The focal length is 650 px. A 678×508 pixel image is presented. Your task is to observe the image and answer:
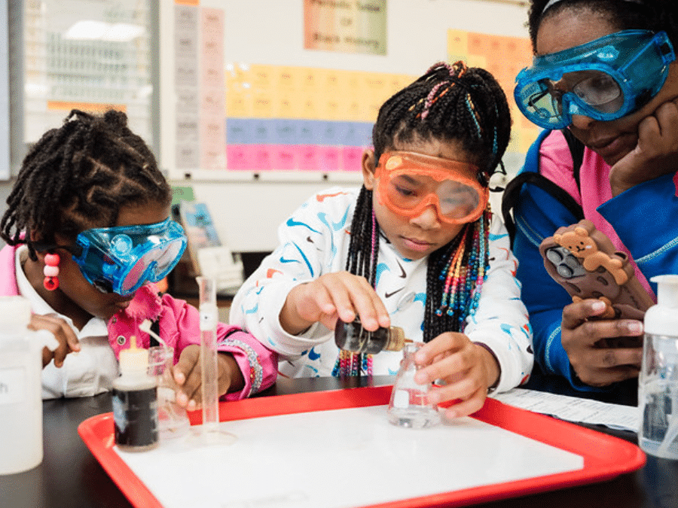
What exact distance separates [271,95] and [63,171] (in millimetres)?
1912

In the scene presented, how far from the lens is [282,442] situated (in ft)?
2.46

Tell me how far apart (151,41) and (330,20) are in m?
0.80

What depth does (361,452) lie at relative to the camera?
0.71 metres

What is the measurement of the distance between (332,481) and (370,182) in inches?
31.5

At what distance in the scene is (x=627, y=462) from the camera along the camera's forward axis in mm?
670

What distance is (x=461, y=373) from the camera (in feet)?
3.05

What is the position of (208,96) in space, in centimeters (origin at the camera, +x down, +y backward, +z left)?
(-68, -280, 56)

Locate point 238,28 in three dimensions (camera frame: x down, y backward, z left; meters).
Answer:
(-0.98, -2.82, 0.44)

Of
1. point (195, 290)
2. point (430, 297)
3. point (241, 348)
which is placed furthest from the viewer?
point (195, 290)

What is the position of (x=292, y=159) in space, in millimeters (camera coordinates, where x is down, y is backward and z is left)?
(-434, -2969, 212)

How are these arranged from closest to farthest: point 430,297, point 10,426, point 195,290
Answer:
point 10,426
point 430,297
point 195,290

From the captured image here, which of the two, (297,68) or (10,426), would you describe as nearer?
(10,426)

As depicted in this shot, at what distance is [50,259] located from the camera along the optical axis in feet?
3.47

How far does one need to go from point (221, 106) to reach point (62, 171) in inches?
71.7

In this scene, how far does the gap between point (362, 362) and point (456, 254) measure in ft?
0.96

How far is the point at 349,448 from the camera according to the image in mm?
726

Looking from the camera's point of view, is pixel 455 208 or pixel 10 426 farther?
pixel 455 208

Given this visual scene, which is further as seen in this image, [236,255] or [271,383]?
[236,255]

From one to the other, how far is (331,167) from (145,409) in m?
2.44

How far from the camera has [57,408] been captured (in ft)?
3.02

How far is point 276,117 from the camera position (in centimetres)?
292

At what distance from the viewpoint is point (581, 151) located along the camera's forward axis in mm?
1429
